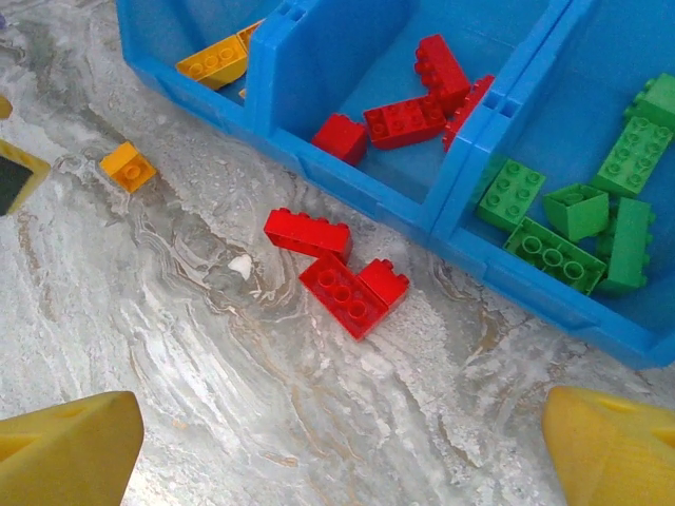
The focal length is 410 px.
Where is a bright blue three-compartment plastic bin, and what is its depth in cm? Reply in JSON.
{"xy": [624, 39], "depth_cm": 31.2}
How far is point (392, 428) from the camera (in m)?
0.284
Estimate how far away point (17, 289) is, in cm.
35.3
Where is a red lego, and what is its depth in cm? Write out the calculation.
Pixel: (341, 137)
Edge pixels: (322, 127), (366, 149)
Size in pixels = sqrt((366 - 322)^2 + (149 - 127)^2) = 49 px
True size: about 4.1 cm
Distance from the camera = focal length * true size / size in pixels = 410 * 4.1 / 49 = 34.3 cm
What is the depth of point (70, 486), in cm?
7.1
